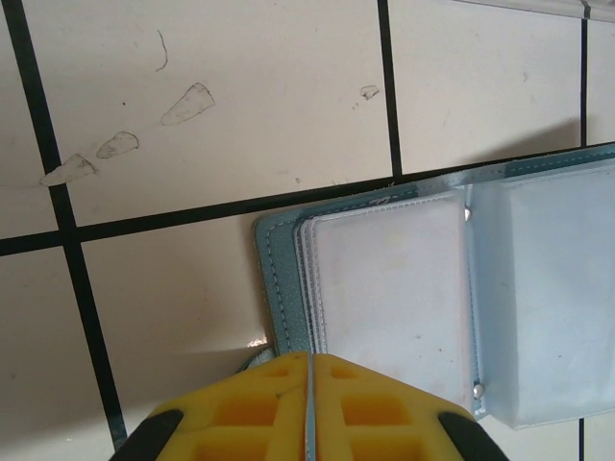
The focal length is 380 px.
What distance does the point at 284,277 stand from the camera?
113mm

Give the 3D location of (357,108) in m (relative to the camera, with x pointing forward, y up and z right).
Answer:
(0.122, 0.040, 0.017)

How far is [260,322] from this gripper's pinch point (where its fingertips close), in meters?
0.029

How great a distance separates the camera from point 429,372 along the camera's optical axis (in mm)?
133

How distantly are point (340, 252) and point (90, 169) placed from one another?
2.81 inches

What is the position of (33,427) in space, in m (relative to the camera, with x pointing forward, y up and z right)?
(0.097, -0.050, -0.070)

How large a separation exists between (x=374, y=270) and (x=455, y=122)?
6.4 cm

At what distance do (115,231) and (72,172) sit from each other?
0.018 m

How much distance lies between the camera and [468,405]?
143 mm

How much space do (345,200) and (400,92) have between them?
4.2cm

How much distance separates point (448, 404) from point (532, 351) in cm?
9.6

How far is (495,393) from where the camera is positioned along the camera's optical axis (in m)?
0.147

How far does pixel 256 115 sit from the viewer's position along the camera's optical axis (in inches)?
4.31

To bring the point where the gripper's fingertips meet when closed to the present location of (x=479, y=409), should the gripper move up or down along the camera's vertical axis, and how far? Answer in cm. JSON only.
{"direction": "down", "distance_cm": 3.7}

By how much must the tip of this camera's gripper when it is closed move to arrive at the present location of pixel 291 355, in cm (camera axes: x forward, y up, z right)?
(-0.7, 0.6, -0.5)

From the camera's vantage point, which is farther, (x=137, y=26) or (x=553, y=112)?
(x=553, y=112)

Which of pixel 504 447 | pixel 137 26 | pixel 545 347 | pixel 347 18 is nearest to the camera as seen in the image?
pixel 137 26

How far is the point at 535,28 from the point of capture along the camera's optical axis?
14.7 centimetres

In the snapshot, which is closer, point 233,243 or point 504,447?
point 233,243

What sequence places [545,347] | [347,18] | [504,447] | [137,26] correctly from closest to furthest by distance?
[137,26], [347,18], [545,347], [504,447]

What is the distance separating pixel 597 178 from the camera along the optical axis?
131mm

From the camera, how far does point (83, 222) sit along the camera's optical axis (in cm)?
9.6

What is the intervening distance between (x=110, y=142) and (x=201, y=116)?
0.079 feet

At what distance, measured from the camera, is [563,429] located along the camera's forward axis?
0.187m

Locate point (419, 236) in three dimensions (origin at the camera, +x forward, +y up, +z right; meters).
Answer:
(0.124, -0.001, 0.037)

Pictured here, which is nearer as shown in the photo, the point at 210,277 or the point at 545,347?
the point at 210,277

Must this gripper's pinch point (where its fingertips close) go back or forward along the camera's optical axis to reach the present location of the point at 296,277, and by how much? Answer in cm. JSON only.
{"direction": "forward", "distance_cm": 2.0}
